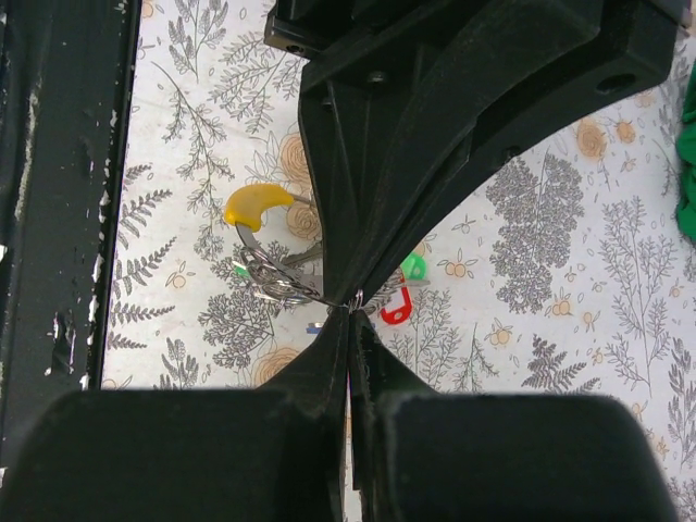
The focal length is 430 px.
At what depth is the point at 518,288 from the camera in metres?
0.324

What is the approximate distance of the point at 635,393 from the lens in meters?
0.346

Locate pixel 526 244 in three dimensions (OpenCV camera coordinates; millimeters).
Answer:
(135, -17, 328)

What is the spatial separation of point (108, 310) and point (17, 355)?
0.168ft

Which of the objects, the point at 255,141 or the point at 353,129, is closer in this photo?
the point at 353,129

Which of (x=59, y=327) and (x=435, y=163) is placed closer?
(x=435, y=163)

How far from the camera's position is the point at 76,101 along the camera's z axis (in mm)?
252

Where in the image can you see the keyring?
(274, 280)

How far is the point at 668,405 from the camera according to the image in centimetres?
35.5

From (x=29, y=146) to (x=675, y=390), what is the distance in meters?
0.508

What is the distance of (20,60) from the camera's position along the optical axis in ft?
0.803

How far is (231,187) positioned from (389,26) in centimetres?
19.0

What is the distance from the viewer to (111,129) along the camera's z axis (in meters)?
0.257

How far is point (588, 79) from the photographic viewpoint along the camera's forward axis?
95 millimetres

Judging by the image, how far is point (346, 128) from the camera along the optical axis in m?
0.139

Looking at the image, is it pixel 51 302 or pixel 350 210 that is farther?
pixel 51 302

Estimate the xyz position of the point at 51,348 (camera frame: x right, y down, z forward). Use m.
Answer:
(-0.173, 0.047, 0.242)

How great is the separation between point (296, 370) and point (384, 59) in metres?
0.085
